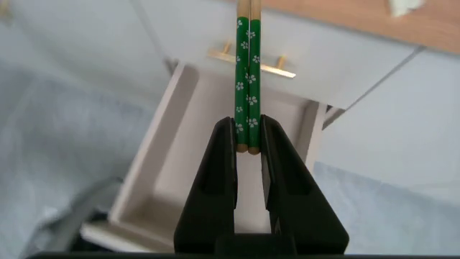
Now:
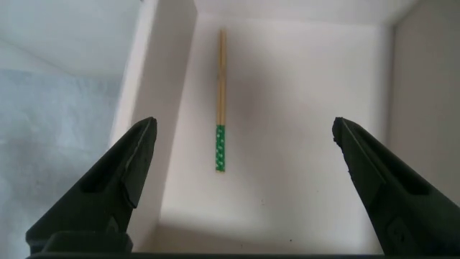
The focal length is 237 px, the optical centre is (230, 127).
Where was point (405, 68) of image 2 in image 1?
[302, 131]
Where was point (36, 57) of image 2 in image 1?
[84, 77]
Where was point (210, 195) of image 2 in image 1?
[184, 184]
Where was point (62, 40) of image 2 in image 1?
[111, 74]
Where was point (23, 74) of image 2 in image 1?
[59, 81]
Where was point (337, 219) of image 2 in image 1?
[254, 210]
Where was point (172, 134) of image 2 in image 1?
[170, 144]
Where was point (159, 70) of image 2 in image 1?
[171, 109]
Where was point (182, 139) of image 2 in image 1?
[174, 148]
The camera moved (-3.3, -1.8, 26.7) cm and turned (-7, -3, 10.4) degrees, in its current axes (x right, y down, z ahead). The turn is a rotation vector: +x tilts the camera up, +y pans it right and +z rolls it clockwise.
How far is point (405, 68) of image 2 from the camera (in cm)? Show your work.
In image 1: (302, 131)
Lens distortion: small
Corrected for the turn = (302, 131) rotated by (7, 3, -10.4) degrees = (313, 87)
Shift in x = 313 − 405 = -92 px
Pixels from centre = 313 − 230 = 83 px
Depth = (focal length × move right − pixels from centre × move ahead) ÷ shift = (237 × (-3.3) − 83 × 26.7) ÷ (-92) = (-782.1 − 2216.1) ÷ (-92) = -2998.2 ÷ (-92) = 32.6 cm
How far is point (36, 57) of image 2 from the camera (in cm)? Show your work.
In image 1: (84, 77)
Lens distortion: small
Corrected for the turn = (84, 77) rotated by (7, 3, -10.4) degrees = (88, 74)
Shift in x = 88 − 36 = 52 px
Pixels from centre = 88 − 230 = -142 px
Depth = (focal length × move right − pixels from centre × move ahead) ÷ shift = (237 × (-3.3) − (-142) × 26.7) ÷ 52 = (-782.1 − (-3791.4)) ÷ 52 = 3009.3 ÷ 52 = 57.9 cm
